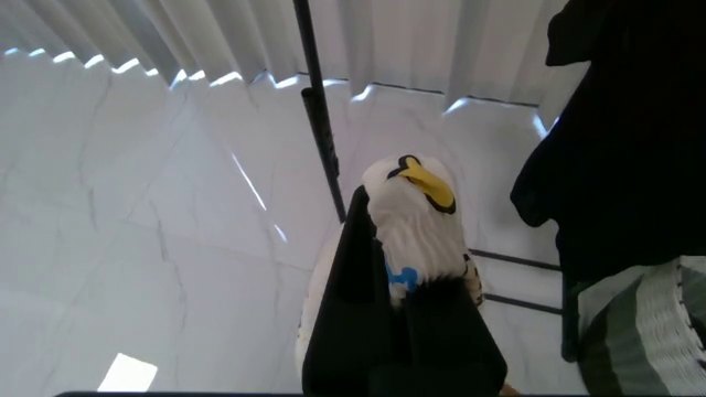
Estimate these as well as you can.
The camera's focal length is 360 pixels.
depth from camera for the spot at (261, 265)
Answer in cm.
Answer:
Relative to the camera, the spot at (261, 265) sits at a depth of 126.6 centimetres.
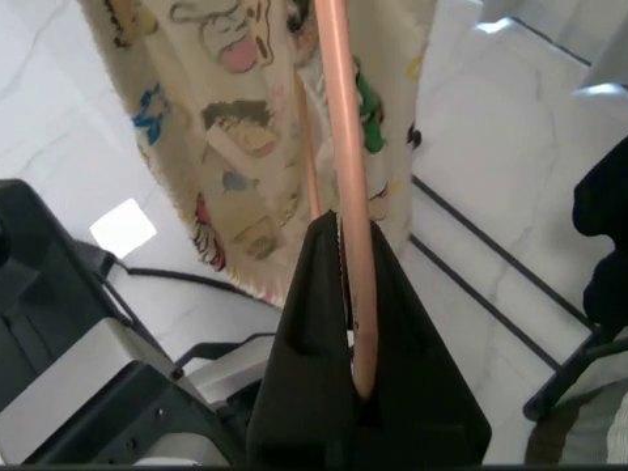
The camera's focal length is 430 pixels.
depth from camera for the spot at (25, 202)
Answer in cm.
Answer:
Relative to the camera, the spot at (25, 202) sits at a depth of 43.8 centimetres.
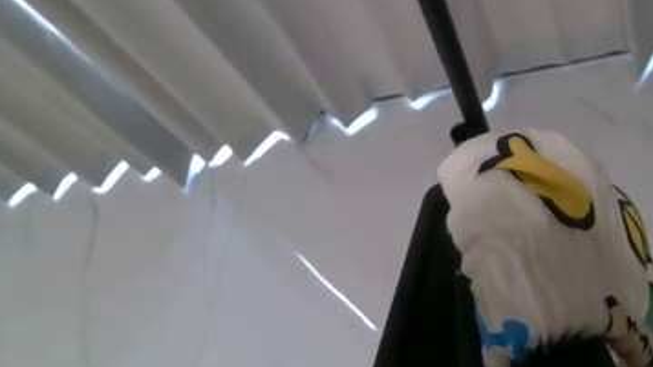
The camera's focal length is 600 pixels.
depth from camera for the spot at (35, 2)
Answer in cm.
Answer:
Relative to the camera, the spot at (35, 2) sits at a depth of 142.6 centimetres.
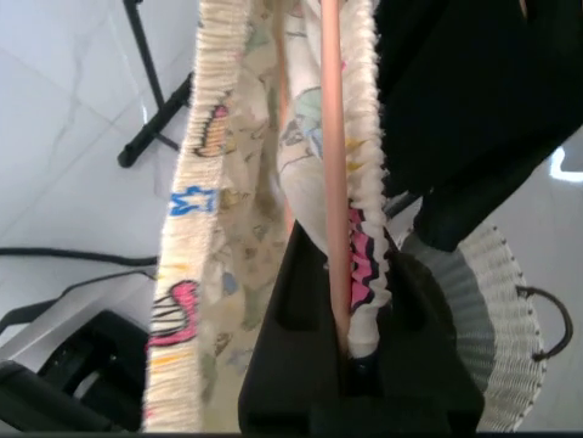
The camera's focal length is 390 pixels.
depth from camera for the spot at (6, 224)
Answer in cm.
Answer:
Relative to the camera, the spot at (6, 224) sits at a depth of 108.3 centimetres.
